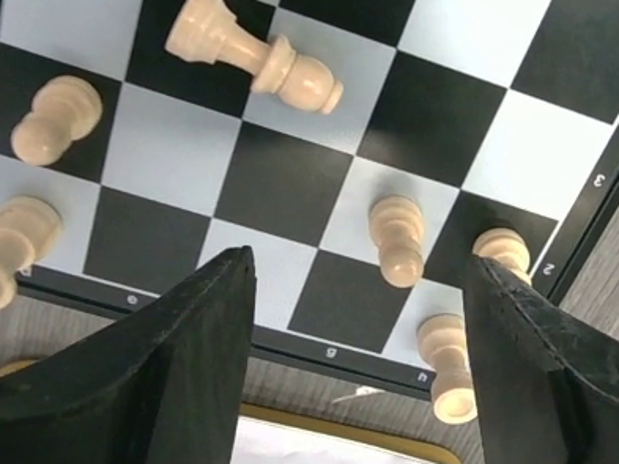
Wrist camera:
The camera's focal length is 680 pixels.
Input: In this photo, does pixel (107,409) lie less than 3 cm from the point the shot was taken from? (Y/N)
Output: N
